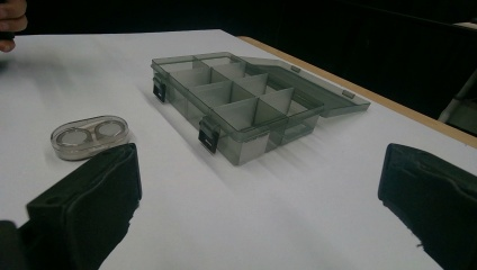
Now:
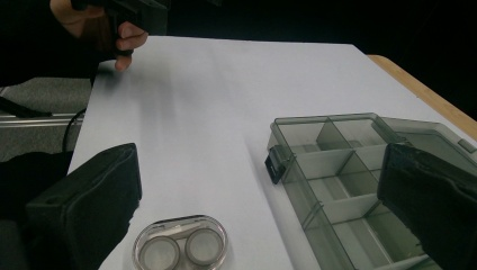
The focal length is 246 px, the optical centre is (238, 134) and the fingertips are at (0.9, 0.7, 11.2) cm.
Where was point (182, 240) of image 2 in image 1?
[92, 128]
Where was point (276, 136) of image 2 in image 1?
[155, 69]
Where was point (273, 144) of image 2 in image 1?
[154, 74]
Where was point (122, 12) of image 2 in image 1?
out of view
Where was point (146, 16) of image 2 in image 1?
out of view
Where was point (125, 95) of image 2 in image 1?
[16, 75]
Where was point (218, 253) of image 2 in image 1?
[121, 130]
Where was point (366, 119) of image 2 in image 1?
[224, 57]
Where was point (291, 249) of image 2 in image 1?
[180, 129]
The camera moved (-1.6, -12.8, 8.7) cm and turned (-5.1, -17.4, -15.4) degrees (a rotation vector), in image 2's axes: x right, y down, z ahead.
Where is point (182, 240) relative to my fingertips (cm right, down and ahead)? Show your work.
In image 1: (92, 128)
Lens distortion: small
With the camera's turn undone = (92, 128) rotated by (5.1, 17.4, 15.4) degrees = (187, 83)
Shift in y = 83 − 240 = -157 px
Pixels from centre = 83 − 134 = -51 px
Depth = (focal length × move down − pixels from centre × move ahead) ÷ shift = (246 × (-12.8) − (-51) × 8.7) ÷ (-157) = (-3148.8 − (-443.7)) ÷ (-157) = -2705.1 ÷ (-157) = 17.2 cm
Right of the camera = (x − centre x) × depth ÷ focal length = (182 − 238) × 17.2 ÷ 246 = -3.9 cm
Down from the camera = (y − centre y) × depth ÷ focal length = (240 − 134) × 17.2 ÷ 246 = 7.4 cm
From the fingertips = (right, down, depth) − fingertips = (-3.9, 7.4, 17.2) − (0.9, 0.7, 11.2) = (-4.8, 6.7, 6.0) cm
Between the fingers? no
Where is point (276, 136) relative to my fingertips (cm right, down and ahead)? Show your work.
In image 1: (155, 69)
Lens distortion: small
With the camera's turn undone = (155, 69) rotated by (5.1, 17.4, 15.4) degrees = (253, 39)
Shift in y = 39 − 136 = -97 px
Pixels from centre = 39 − 134 = -95 px
Depth = (focal length × move down − pixels from centre × move ahead) ÷ shift = (246 × (-12.8) − (-95) × 8.7) ÷ (-97) = (-3148.8 − (-826.5)) ÷ (-97) = -2322.3 ÷ (-97) = 23.9 cm
Right of the camera = (x − centre x) × depth ÷ focal length = (276 − 238) × 23.9 ÷ 246 = 3.7 cm
Down from the camera = (y − centre y) × depth ÷ focal length = (136 − 134) × 23.9 ÷ 246 = 0.2 cm
From the fingertips = (right, down, depth) − fingertips = (3.7, 0.2, 23.9) − (0.9, 0.7, 11.2) = (2.8, -0.5, 12.7) cm
Between the fingers? no
